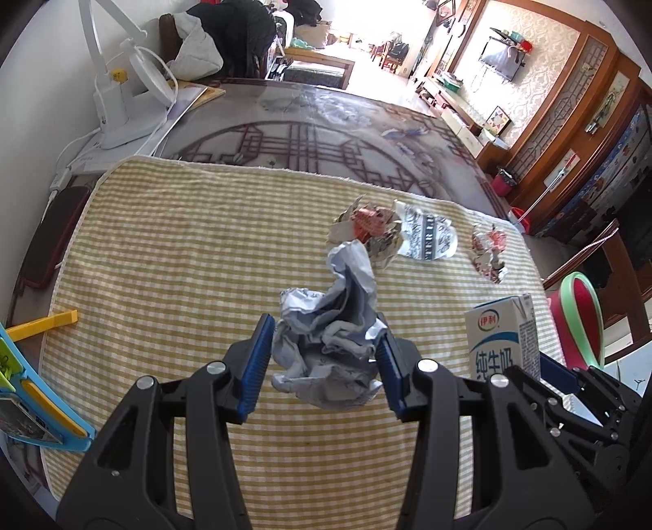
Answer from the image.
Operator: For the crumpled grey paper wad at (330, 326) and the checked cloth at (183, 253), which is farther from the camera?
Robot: The checked cloth.
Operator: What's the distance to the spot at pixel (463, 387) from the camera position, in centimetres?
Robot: Roughly 6.6 cm.
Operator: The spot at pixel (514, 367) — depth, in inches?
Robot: Roughly 4.8 in.
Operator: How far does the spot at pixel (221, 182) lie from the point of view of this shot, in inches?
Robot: Roughly 11.7 in.
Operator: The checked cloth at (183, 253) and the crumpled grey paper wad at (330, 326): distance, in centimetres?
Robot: Roughly 20.2 cm.
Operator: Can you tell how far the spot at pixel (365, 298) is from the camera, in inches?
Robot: Roughly 4.1 in.
